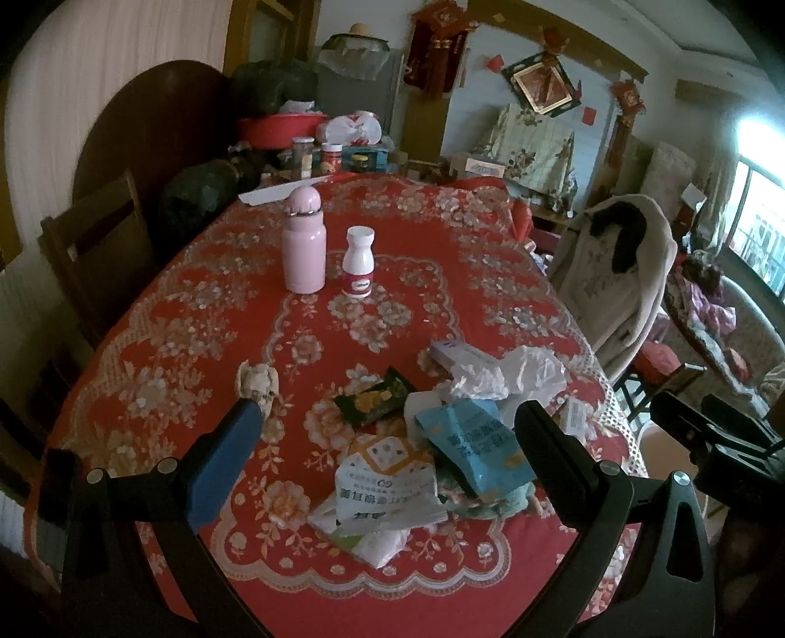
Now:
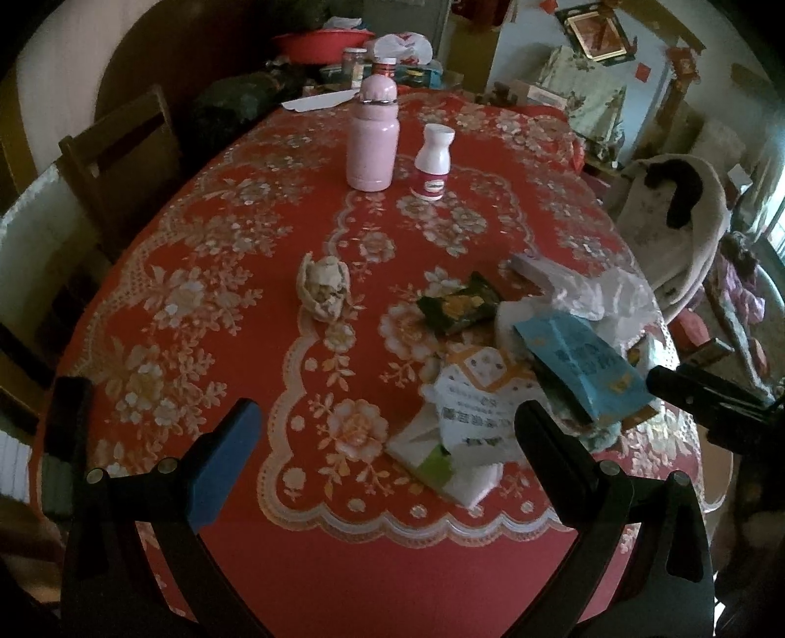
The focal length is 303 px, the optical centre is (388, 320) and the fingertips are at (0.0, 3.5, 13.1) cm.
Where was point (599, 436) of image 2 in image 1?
[499, 505]
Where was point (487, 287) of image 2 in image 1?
[399, 381]
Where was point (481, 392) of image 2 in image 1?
[379, 475]
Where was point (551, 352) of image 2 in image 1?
[444, 438]
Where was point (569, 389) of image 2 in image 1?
[459, 469]
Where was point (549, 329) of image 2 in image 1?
[446, 417]
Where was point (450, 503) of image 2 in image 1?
[363, 563]
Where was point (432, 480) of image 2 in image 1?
[344, 545]
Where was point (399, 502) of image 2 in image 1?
[320, 561]
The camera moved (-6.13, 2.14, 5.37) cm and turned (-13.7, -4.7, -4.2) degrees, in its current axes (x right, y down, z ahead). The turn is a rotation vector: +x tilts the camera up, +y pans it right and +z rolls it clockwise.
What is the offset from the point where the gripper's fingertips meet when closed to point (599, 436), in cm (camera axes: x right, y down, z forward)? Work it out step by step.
In image 1: (499, 505)
Lens distortion: too large to triangulate
Depth ≈ 18.4 cm
Right of the camera ≈ 16.7 cm
Down from the camera ≈ 9.1 cm
Offset = (right, down, depth) − fingertips = (16.7, 9.1, 18.4) − (0.0, 3.5, 13.1) = (16.7, 5.6, 5.3) cm
Would the fingertips close on that exact spot? no
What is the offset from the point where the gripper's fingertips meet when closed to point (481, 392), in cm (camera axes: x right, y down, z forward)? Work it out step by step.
In image 1: (379, 475)
Lens distortion: too large to triangulate
Depth ≈ 20.5 cm
Right of the camera ≈ 6.7 cm
Down from the camera ≈ 5.1 cm
Offset = (right, down, depth) − fingertips = (6.7, 5.1, 20.5) − (0.0, 3.5, 13.1) = (6.7, 1.6, 7.4) cm
Would the fingertips close on that exact spot? no
